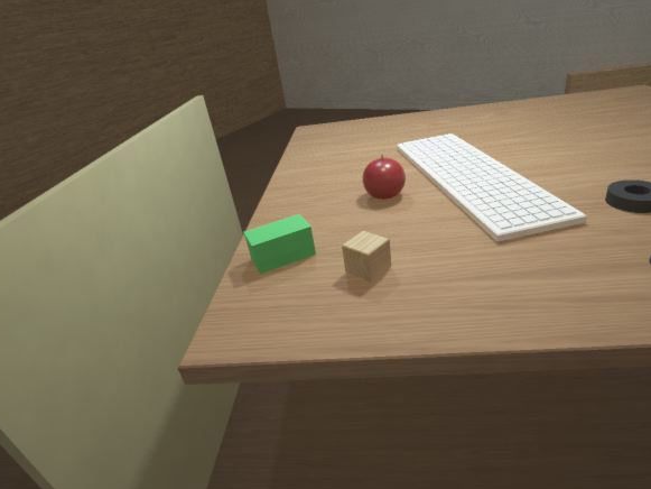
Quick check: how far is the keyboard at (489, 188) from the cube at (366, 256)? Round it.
11 inches.
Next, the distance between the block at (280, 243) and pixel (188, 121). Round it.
27 inches.
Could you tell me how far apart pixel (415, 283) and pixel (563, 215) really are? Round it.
9 inches.
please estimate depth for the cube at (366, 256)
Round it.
20 inches.
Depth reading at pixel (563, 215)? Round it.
22 inches.
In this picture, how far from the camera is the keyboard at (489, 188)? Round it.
26 inches.
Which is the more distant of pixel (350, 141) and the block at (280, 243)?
Pixel (350, 141).
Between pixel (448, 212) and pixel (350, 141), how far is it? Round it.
18 inches.
